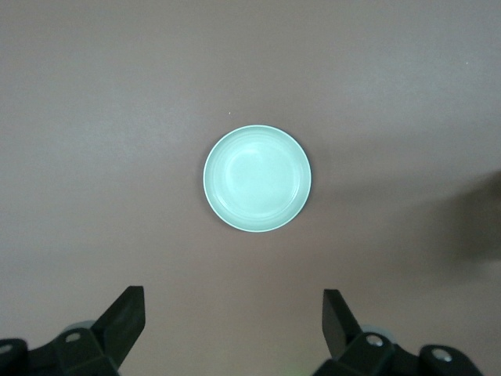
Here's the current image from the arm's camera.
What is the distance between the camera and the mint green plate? ~54.3 centimeters
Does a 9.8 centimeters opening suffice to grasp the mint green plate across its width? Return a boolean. False
